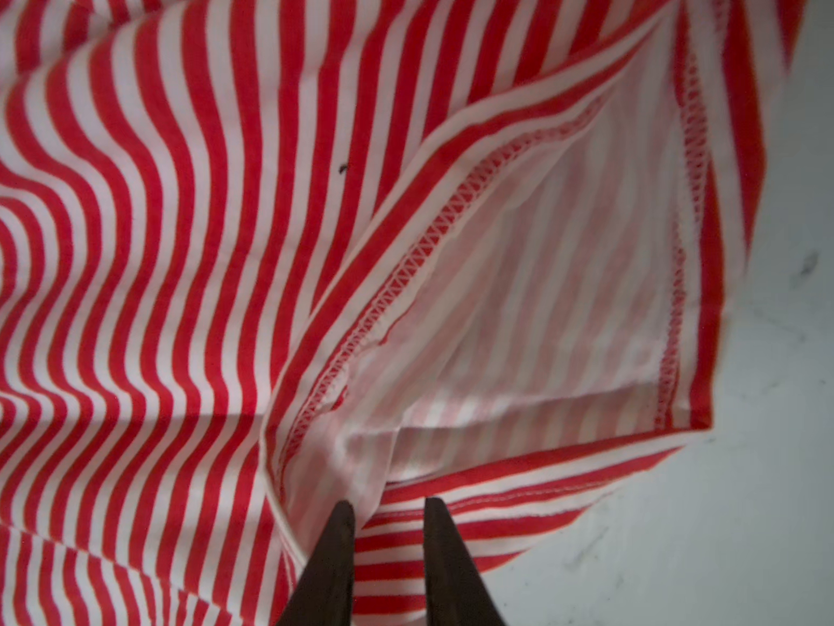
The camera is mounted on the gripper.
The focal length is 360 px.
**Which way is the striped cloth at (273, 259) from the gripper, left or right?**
left

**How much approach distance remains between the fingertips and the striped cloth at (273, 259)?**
48 mm

